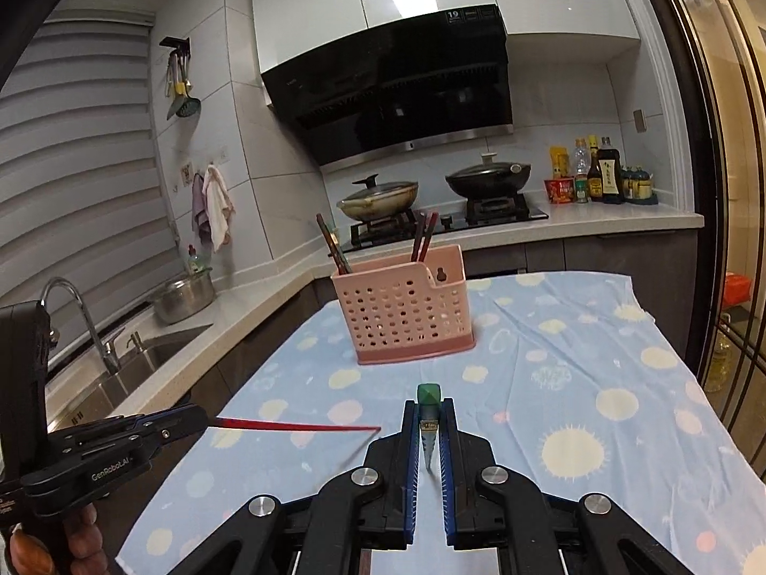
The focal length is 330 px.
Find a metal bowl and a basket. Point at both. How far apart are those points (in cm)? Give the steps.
Metal bowl: at (182, 297), depth ≈ 85.8 cm
Basket: at (402, 309), depth ≈ 46.4 cm
Difference across the image ≈ 77.1 cm
Depth difference = 85.8 − 46.4 = 39.4 cm
Straight-line distance = √(difference across the image² + depth difference²) = √(77.1² + 39.4²) = 86.6 cm
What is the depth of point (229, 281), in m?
1.089
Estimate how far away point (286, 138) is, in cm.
112.0
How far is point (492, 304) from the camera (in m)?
0.612
